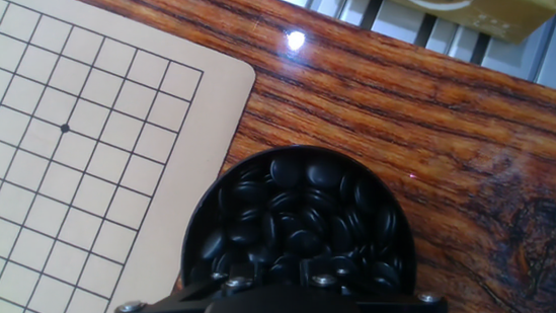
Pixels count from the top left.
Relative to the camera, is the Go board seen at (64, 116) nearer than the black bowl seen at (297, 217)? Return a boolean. false
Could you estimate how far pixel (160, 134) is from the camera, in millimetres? 307 millimetres
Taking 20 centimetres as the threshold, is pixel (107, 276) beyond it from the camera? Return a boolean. true
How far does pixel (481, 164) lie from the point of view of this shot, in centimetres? 30.3 centimetres
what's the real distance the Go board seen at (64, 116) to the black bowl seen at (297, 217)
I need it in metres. 0.171 metres
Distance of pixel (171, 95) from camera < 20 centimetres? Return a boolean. false
